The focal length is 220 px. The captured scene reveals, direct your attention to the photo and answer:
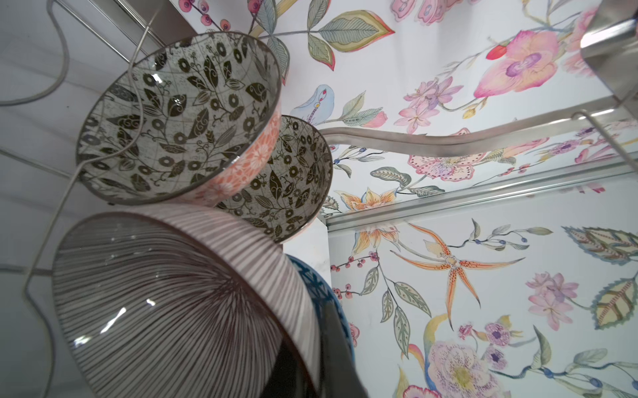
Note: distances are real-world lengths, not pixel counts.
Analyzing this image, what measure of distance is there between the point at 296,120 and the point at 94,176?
141 mm

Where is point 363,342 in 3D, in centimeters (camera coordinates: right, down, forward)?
(12.1, 33.3, 51.1)

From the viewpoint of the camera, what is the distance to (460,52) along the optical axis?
0.281 metres

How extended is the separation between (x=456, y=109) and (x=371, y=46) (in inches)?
7.14

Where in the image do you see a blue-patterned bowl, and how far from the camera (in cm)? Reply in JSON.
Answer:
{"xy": [321, 289], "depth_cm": 13.5}

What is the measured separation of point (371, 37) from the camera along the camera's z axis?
26.4 cm

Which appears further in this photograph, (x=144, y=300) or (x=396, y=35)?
(x=396, y=35)

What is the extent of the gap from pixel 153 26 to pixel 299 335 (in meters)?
0.217

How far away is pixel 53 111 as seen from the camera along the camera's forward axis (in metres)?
0.137

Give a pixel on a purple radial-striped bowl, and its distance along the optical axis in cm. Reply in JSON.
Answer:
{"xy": [165, 310], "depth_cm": 11.2}

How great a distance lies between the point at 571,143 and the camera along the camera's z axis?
1.366 feet

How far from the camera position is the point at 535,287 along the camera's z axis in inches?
17.10

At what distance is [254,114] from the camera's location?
163 millimetres

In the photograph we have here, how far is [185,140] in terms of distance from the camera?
16.9 cm

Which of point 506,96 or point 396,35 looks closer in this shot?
point 396,35

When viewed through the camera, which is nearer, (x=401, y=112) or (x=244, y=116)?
(x=244, y=116)

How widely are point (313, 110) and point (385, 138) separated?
0.168 metres

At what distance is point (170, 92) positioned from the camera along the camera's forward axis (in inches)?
6.39

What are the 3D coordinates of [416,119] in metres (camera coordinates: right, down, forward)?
(0.177, -0.108, 0.369)
